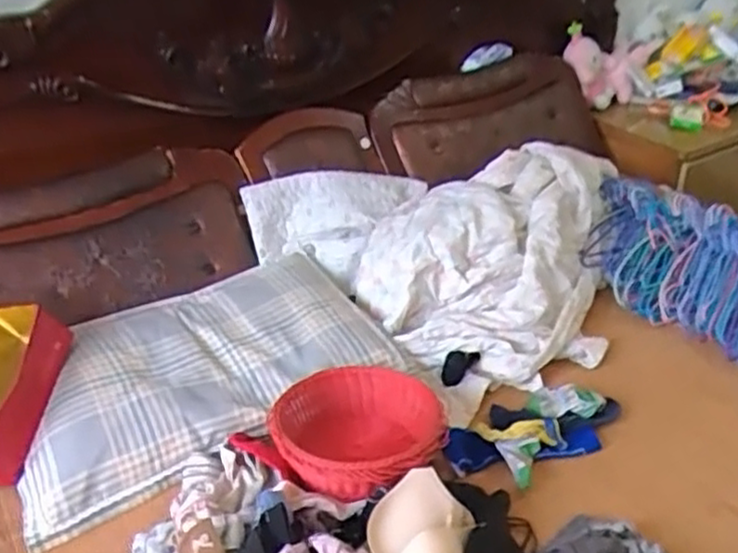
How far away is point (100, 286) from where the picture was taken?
1.41 meters

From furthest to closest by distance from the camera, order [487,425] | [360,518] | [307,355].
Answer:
[307,355] → [487,425] → [360,518]

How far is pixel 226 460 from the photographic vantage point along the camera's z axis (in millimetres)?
1157

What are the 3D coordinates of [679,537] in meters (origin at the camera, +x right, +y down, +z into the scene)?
(0.455, 0.384, 1.048)

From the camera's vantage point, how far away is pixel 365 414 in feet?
4.14

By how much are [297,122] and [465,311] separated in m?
0.62

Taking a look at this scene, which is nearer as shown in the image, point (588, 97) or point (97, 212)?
point (97, 212)

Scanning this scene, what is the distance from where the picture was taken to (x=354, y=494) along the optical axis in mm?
1053

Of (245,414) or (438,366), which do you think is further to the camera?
(438,366)

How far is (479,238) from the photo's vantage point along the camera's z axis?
56.50 inches

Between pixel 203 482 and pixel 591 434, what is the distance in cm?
64.5

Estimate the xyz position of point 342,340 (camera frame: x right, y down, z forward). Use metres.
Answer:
(-0.050, 0.119, 1.338)

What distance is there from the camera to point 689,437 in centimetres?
119.3

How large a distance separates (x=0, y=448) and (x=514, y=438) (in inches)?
32.85

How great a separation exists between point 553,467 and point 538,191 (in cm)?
58.5

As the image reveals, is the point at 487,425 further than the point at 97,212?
No

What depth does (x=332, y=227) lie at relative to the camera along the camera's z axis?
156.2 centimetres

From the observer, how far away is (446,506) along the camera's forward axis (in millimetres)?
997

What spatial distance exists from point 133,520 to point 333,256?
2.288 ft

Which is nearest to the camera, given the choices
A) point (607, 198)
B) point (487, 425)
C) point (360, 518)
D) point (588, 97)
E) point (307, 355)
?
point (360, 518)

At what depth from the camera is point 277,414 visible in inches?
45.67

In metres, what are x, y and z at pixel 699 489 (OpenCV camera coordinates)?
(0.514, 0.331, 1.108)

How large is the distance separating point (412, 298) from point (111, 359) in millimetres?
566
